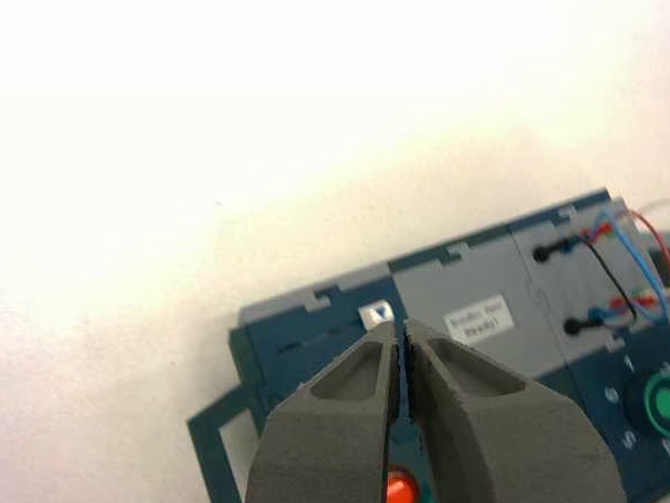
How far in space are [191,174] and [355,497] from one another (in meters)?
0.36

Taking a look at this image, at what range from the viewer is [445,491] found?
10.3 cm

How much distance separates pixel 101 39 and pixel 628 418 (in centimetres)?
49.7

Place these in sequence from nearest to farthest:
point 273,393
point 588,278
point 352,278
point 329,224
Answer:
1. point 273,393
2. point 352,278
3. point 588,278
4. point 329,224

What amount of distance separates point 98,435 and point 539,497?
1.139 feet

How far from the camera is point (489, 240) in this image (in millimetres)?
346

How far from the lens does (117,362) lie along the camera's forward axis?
357 millimetres

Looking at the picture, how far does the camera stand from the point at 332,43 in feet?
1.50

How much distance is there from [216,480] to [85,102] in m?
0.30

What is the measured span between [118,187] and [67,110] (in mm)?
73

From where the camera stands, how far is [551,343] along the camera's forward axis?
13.21 inches

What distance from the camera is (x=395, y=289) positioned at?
322 millimetres

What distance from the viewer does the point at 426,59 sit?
47.5 centimetres

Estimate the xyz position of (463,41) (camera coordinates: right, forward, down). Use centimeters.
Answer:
(13.0, 49.0, -21.2)

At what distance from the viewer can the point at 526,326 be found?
336 millimetres

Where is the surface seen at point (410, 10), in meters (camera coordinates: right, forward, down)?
(0.075, 0.486, -0.239)

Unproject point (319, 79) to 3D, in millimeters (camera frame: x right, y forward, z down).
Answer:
(-14, 446, -155)

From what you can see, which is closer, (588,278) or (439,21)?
(588,278)

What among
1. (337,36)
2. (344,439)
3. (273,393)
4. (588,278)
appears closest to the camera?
(344,439)

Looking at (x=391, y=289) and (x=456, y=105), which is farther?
(x=456, y=105)

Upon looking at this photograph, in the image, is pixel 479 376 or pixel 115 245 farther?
pixel 115 245

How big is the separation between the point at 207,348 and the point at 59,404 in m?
0.10

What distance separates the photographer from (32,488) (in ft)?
1.08
